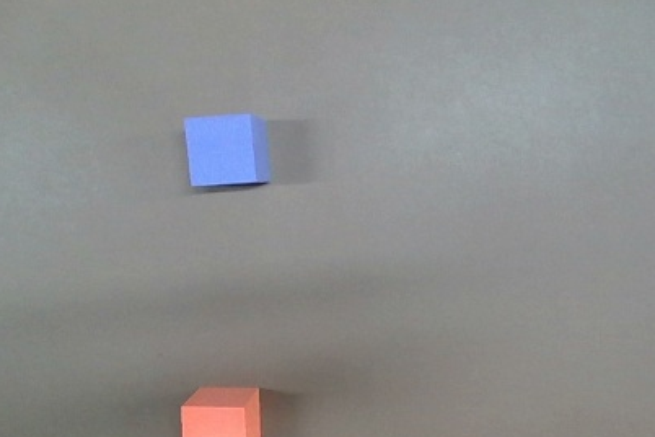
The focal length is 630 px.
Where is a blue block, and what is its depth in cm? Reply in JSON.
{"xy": [227, 145], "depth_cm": 55.8}
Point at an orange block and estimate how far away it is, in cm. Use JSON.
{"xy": [219, 416], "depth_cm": 59.8}
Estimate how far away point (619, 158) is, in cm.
60.6
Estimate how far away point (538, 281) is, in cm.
62.7
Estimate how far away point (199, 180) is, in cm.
56.3
